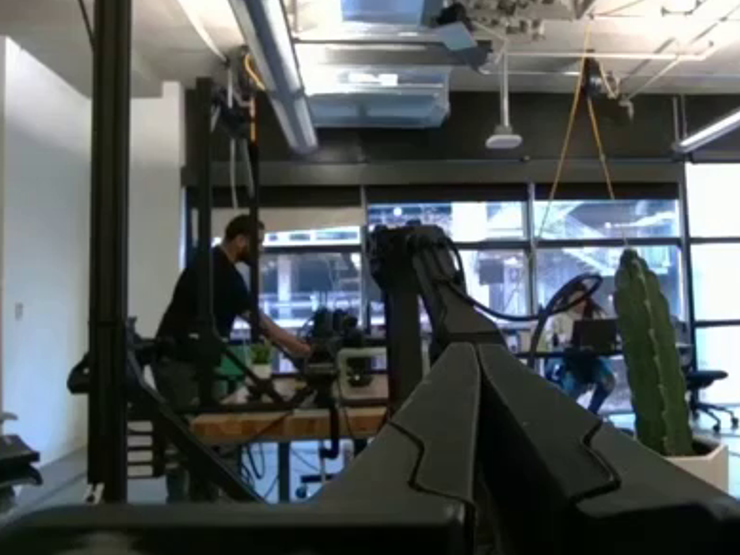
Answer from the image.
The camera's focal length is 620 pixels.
[INFO] the surface at [577, 219] depth (from camera) (m): 4.90
[INFO] viewer distance to the surface at [153, 287] (m): 4.31
[INFO] camera depth of the surface at [670, 75] (m): 4.51
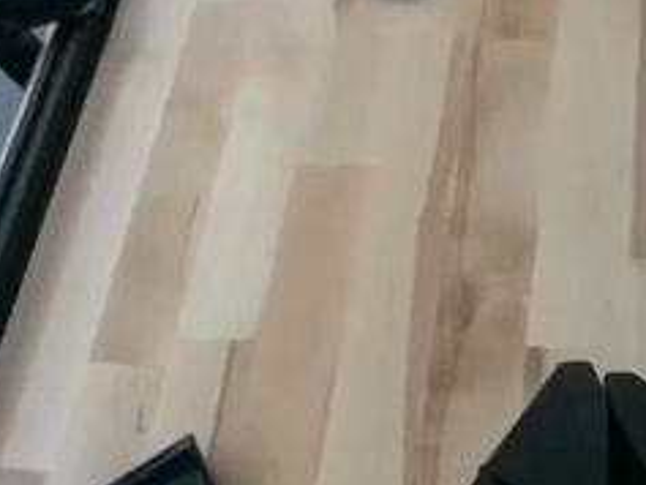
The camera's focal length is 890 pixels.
[INFO] the surface at [309, 222] depth (from camera) (m): 0.46
[INFO] viewer distance to the surface at [328, 478] (m): 0.40
[INFO] camera depth of the surface at [470, 235] (m): 0.42
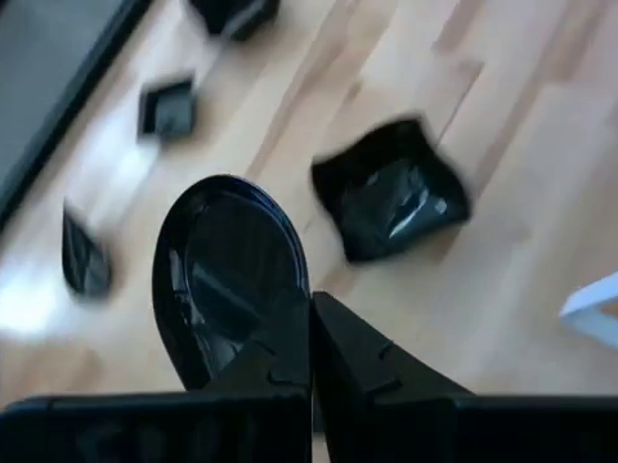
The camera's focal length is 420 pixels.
[INFO] the surface at [196, 245] depth (from camera) (m): 0.13
[INFO] viewer distance to the surface at [53, 371] (m): 0.36
[INFO] camera depth of the surface at [4, 19] (m): 2.05
